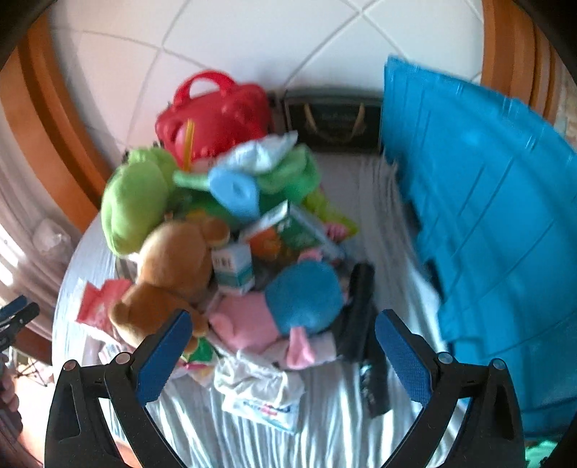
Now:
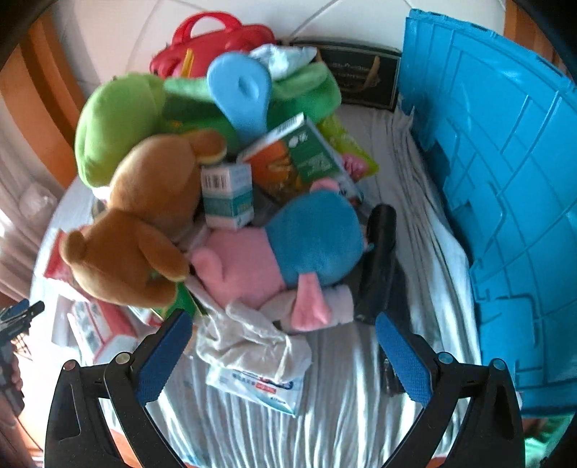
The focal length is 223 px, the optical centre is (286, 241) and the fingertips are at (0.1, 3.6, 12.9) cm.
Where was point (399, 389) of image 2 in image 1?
[377, 412]
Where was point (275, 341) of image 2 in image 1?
[274, 377]
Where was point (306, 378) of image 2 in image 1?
[301, 404]
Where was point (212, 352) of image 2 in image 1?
[227, 385]
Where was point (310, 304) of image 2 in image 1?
[299, 349]
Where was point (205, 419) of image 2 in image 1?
[221, 437]
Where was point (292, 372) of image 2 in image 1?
[287, 399]
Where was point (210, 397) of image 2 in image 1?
[225, 420]
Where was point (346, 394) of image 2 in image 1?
[334, 416]
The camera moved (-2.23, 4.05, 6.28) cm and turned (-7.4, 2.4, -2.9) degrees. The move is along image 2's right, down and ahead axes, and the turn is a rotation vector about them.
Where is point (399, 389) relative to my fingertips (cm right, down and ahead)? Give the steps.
Match in image 1: (377, 412)
Lens distortion: too large to triangulate
Estimated depth ≈ 17.3 cm
Right of the camera ≈ 11.8 cm
Down from the camera ≈ 15.6 cm
From the fingertips = (right, down, depth) - fingertips = (11.8, 15.6, 17.3) - (0.1, 3.6, 12.9) = (11.7, 12.0, 4.4) cm
Between the fingers? no
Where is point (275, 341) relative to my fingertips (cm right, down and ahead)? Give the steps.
Match in image 1: (274, 377)
Lens distortion: too large to triangulate
Estimated depth ≈ 20.3 cm
Right of the camera ≈ -1.1 cm
Down from the camera ≈ 9.9 cm
From the fingertips = (right, down, depth) - fingertips = (-1.1, 9.9, 20.3) - (0.1, 3.6, 12.9) = (-1.2, 6.3, 7.4) cm
Between the fingers? no
